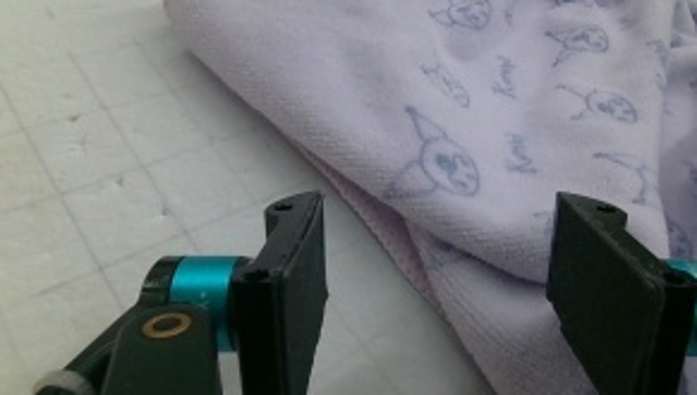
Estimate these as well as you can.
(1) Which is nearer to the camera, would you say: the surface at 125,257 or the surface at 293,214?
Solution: The surface at 293,214 is the nearer one.
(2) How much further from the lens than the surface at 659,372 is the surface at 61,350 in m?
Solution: Roughly 0.041 m.
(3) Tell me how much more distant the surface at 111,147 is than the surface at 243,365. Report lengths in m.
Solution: 0.070 m more distance.
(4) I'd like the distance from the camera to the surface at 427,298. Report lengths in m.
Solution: The depth is 0.126 m.
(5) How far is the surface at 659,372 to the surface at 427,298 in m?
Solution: It's about 0.063 m.
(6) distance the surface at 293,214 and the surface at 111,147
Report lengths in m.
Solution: Estimated: 0.077 m.
